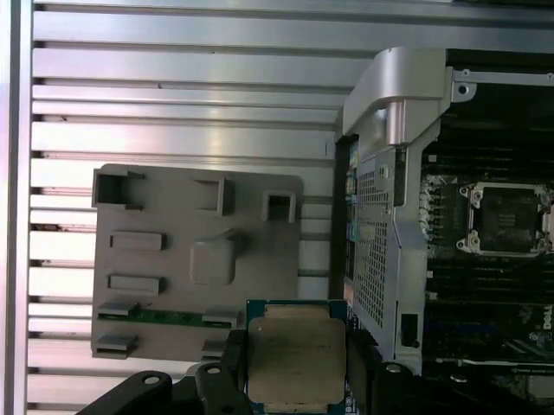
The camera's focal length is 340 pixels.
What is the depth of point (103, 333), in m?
0.365
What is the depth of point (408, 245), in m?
0.203
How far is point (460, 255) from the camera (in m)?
0.354
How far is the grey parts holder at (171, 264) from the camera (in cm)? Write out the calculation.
Actual size ≈ 21.5 cm
Edge pixels: (95, 260), (296, 271)
Size in the image = √((296 − 95)² + (271 − 260)²) = 201 px
Distance = focal length × actual size ÷ size in the image = 340 × 21.5 ÷ 201 = 36.4 cm
